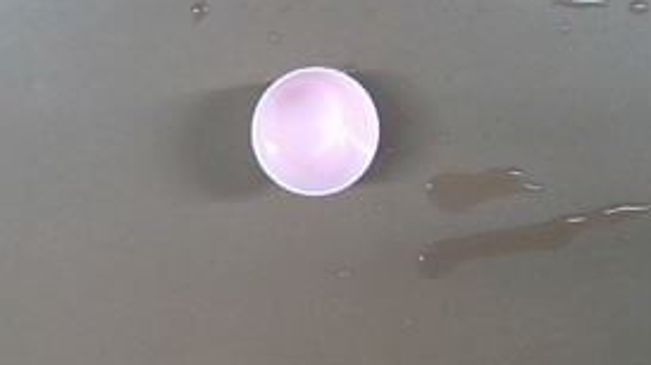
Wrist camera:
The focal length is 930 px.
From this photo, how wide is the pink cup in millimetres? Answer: 80 mm
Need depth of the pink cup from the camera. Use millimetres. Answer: 599 mm
